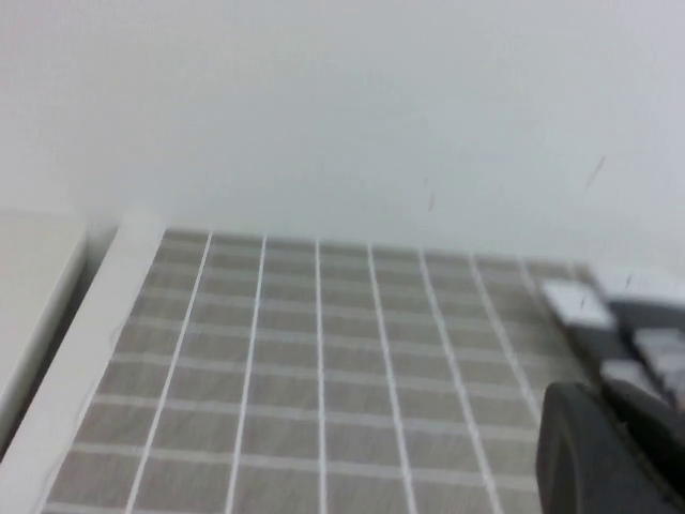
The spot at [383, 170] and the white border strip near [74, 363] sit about 0.314 meters from each other.
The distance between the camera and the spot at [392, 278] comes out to 0.613 meters.
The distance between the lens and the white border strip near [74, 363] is 0.446 meters.
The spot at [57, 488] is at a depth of 0.350 meters.
